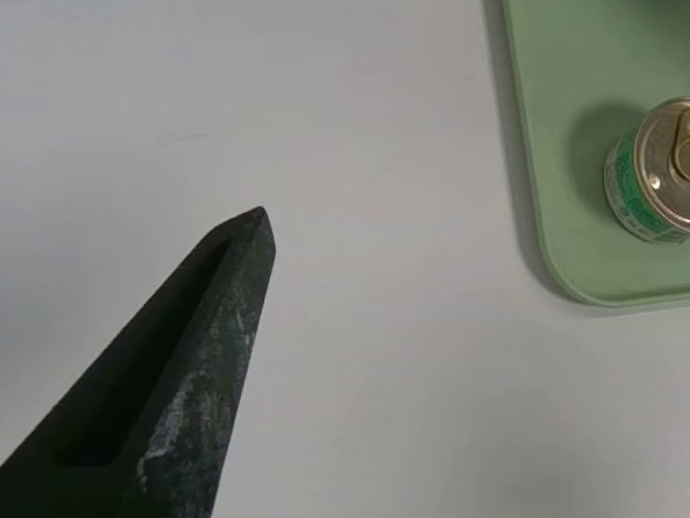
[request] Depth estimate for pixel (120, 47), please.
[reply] 340 mm
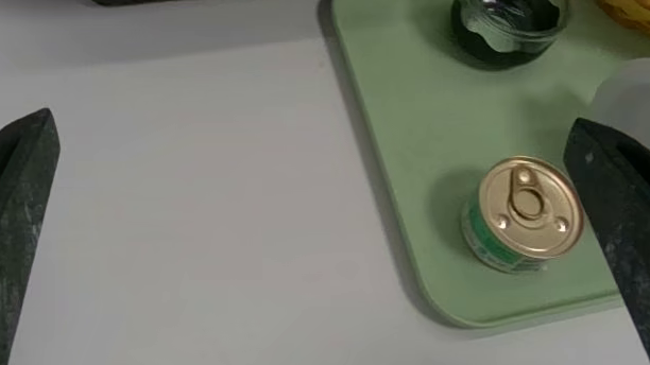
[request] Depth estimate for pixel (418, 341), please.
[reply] 407 mm
